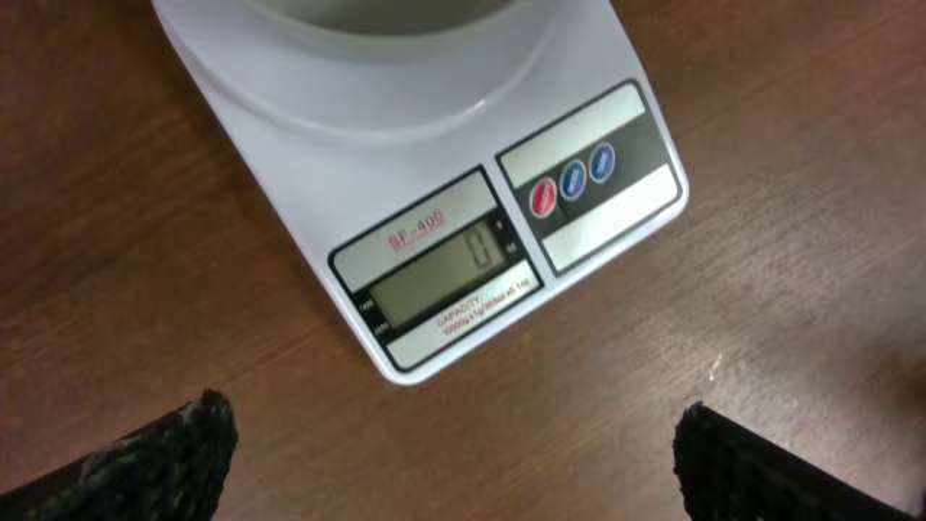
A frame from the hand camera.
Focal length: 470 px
* **the scale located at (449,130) offset from fingertips:** Left 0.5cm, up 3.9cm, forward 10.6cm
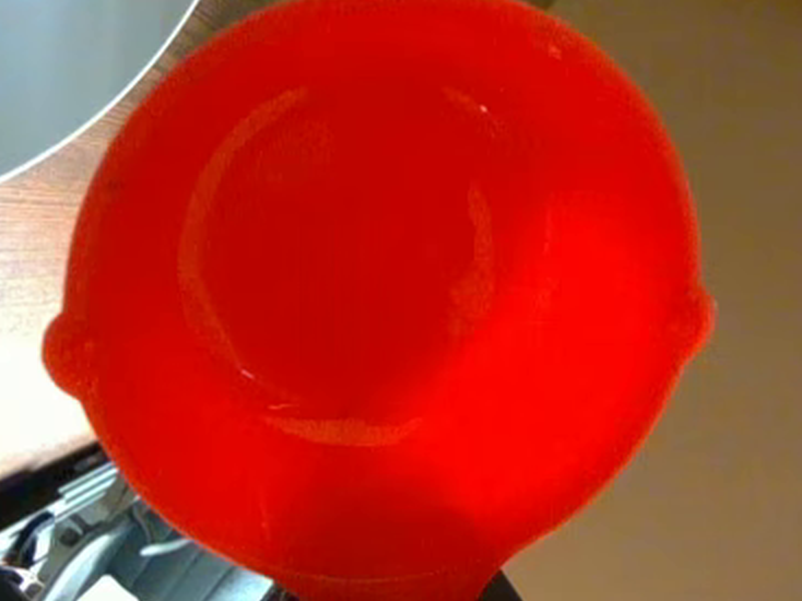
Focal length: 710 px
* **the red scoop offset from fingertips:** Left 0.3cm, up 3.4cm, forward 1.0cm
